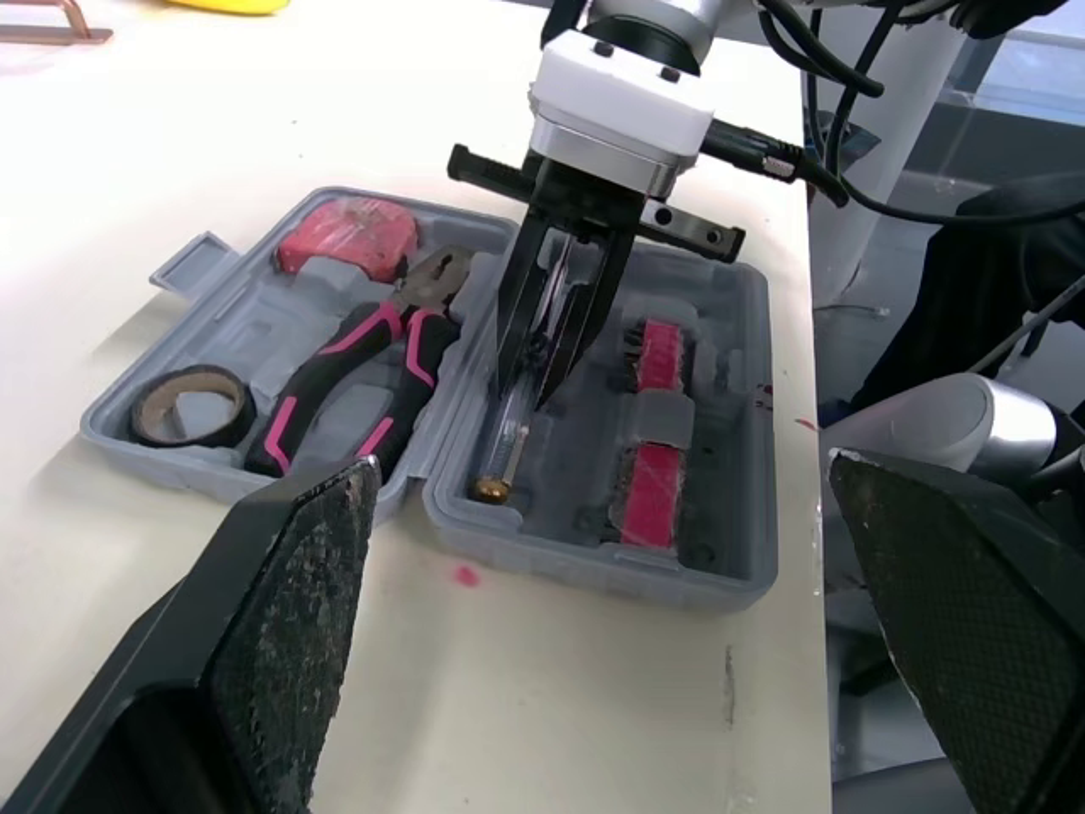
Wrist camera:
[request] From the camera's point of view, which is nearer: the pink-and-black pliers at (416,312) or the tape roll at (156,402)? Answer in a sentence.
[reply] Of the two, the pink-and-black pliers at (416,312) and the tape roll at (156,402), the one nearest the camera is the tape roll.
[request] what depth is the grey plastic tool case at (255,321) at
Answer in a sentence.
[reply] The grey plastic tool case at (255,321) is at a depth of 276 millimetres.
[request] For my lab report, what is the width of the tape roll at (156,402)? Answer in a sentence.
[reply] From the image, the width of the tape roll at (156,402) is estimated at 41 millimetres.
